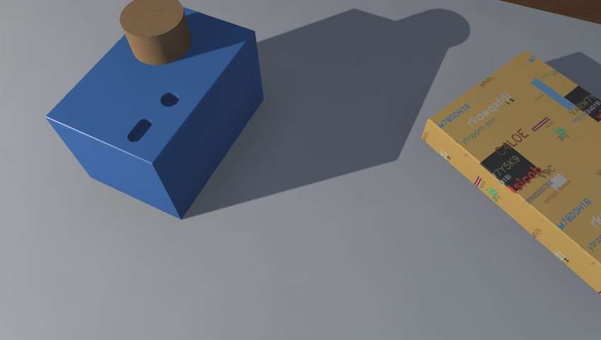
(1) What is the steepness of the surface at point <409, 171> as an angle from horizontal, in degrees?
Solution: 0
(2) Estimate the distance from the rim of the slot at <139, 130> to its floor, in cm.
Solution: 0.7
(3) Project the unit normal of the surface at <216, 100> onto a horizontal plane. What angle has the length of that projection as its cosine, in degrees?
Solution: 0
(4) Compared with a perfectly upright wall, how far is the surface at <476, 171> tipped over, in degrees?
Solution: 0
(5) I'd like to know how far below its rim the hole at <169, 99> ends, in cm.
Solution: 0.8
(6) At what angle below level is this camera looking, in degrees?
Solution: 58
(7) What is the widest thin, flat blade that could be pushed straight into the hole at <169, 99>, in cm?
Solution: 1.1
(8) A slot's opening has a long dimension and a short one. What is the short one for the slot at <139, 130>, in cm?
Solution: 0.8
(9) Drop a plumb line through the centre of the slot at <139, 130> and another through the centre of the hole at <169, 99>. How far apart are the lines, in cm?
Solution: 2.7
